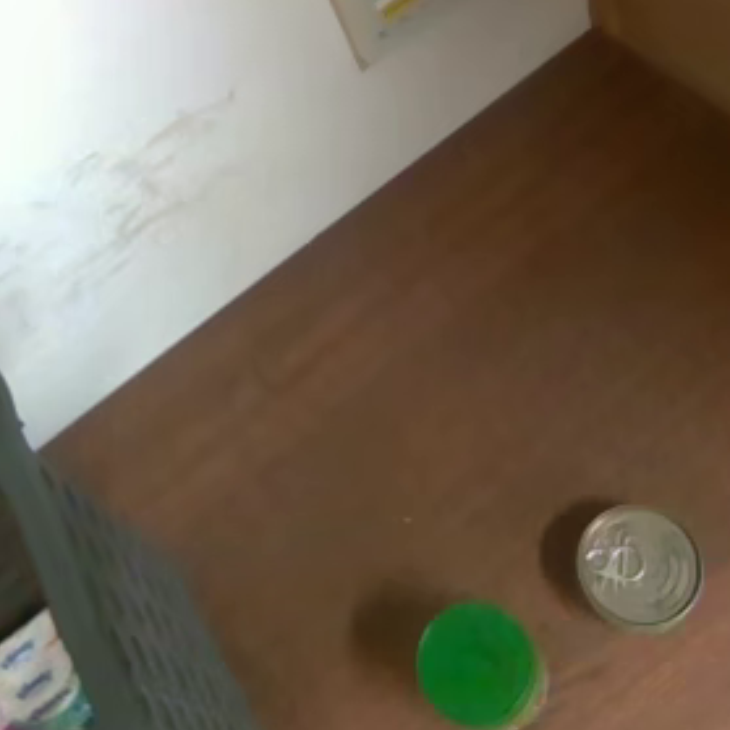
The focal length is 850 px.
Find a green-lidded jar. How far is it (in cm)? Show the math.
Pixel: (482, 673)
Opposite edges: (433, 621), (532, 721)
Apparent size = √((532 − 433)² + (721 − 621)²) = 141 px
Real size ≈ 7.7 cm
Depth = focal length × real size ÷ apparent size = 850 × 7.7 ÷ 141 = 46.4 cm
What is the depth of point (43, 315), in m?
0.643
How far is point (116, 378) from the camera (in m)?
0.735
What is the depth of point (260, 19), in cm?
58.4
